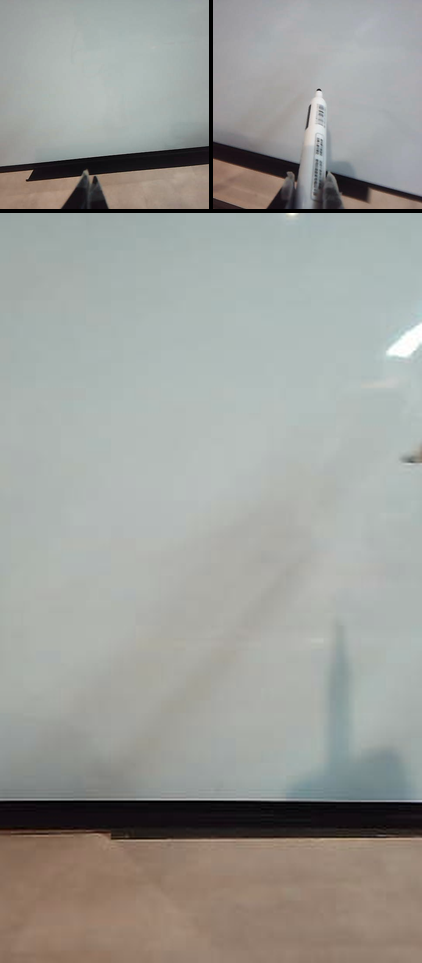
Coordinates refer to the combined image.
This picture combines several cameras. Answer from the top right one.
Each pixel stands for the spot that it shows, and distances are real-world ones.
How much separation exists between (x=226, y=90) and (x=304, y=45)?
235 millimetres

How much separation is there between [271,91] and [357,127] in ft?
0.74

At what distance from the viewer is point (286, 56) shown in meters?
0.44

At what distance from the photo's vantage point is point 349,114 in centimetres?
33.9

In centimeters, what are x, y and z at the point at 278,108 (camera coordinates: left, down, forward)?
(8.6, 0.9, 44.5)

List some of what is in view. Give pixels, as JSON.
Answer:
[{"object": "pen", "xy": [315, 144]}]

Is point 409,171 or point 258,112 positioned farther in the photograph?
point 258,112

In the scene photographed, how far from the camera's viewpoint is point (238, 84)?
1.622 feet

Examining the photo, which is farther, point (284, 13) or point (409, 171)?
point (284, 13)

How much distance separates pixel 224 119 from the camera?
48.8 cm

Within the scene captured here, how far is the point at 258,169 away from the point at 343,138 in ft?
0.72

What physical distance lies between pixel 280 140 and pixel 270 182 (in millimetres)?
90

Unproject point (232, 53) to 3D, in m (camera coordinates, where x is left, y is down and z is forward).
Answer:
(0.205, -0.124, 0.495)

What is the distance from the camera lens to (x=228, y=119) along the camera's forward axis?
48.5cm

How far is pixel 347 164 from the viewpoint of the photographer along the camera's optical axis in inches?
14.25

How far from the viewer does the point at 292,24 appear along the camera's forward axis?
1.366 ft

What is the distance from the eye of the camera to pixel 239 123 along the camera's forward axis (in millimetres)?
475

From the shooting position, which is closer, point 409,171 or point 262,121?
point 409,171
